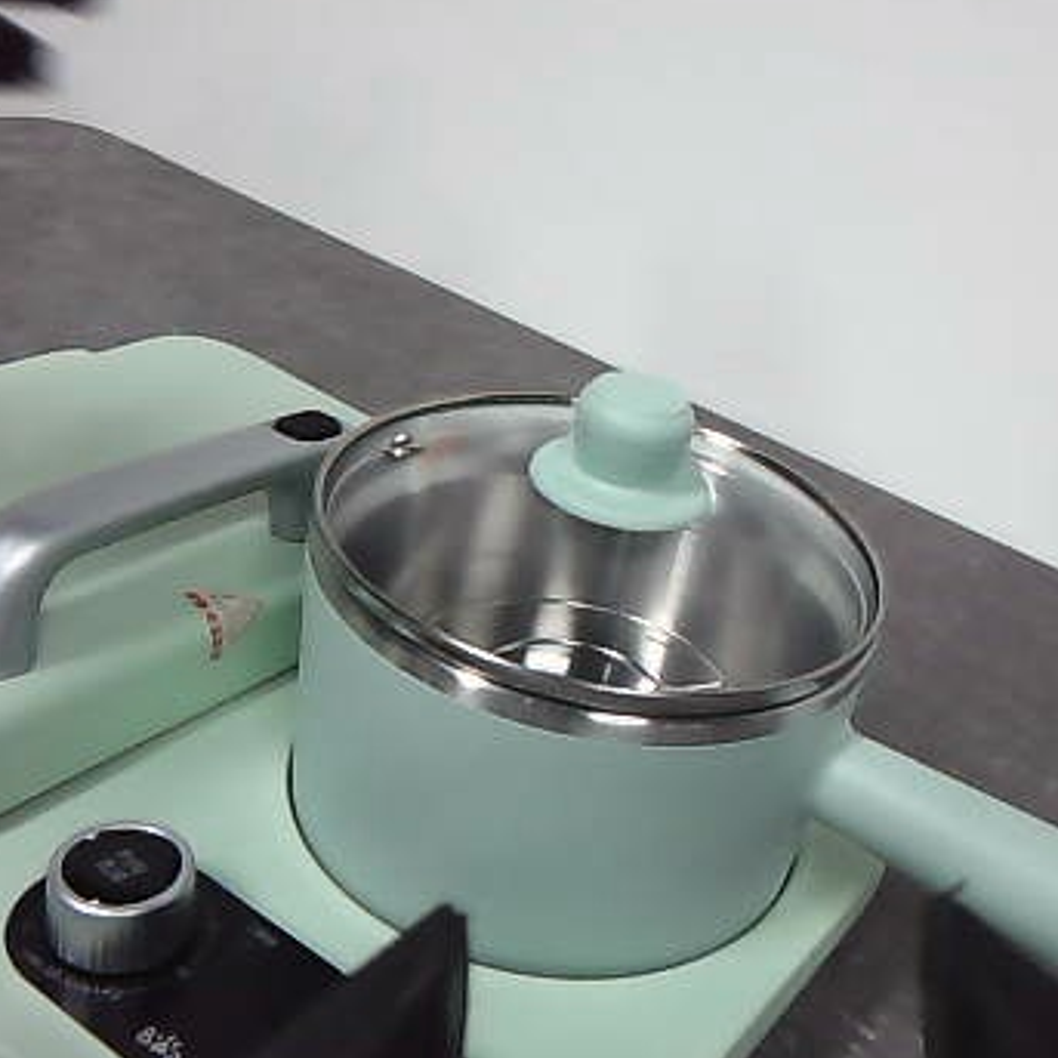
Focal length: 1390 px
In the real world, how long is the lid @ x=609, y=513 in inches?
6.0 inches

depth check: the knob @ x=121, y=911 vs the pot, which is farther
the pot

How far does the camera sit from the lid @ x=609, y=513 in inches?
13.8 inches

